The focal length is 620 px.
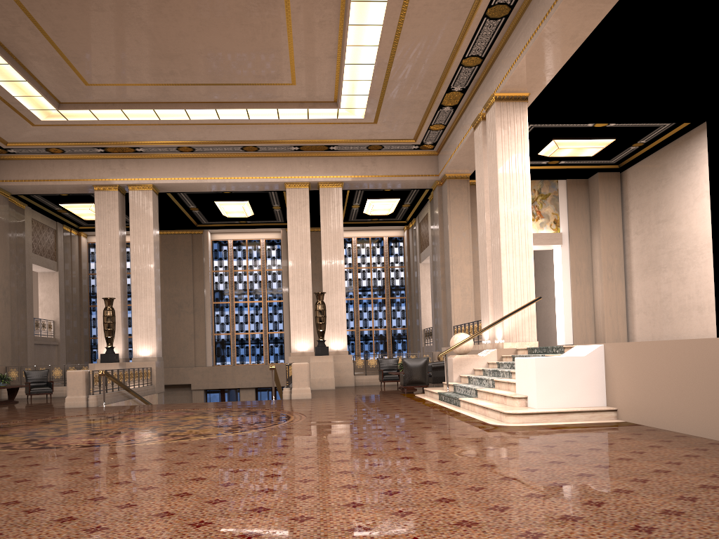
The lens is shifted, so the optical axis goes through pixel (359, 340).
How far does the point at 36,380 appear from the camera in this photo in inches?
687

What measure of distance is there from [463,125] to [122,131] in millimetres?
9283

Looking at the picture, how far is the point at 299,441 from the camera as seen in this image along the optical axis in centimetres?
678

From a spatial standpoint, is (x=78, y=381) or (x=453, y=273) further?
(x=453, y=273)

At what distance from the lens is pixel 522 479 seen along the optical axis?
436cm

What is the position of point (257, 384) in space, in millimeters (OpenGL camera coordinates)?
(-4165, -1785, -25221)

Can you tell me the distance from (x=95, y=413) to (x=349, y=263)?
16276 millimetres

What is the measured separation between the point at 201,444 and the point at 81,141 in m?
14.3

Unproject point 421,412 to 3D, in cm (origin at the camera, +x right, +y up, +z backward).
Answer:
(97, -112, -967)

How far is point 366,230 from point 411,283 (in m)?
3.05

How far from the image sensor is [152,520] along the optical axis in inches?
141

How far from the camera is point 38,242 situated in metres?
21.8

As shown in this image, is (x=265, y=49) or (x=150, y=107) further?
(x=150, y=107)

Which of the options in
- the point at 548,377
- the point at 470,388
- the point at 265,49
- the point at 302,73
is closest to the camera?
the point at 548,377

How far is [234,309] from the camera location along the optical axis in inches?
1032

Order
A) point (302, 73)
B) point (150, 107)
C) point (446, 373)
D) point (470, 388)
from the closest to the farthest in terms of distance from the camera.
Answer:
1. point (470, 388)
2. point (446, 373)
3. point (302, 73)
4. point (150, 107)

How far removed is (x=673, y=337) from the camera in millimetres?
16780

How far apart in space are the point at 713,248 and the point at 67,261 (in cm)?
2193

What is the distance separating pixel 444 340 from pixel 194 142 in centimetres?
952

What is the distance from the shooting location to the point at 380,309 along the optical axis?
26669 mm

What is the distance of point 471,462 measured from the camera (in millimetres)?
5090

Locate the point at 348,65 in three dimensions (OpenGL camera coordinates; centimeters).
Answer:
(-24, 605, -1361)

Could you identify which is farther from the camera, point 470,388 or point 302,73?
point 302,73
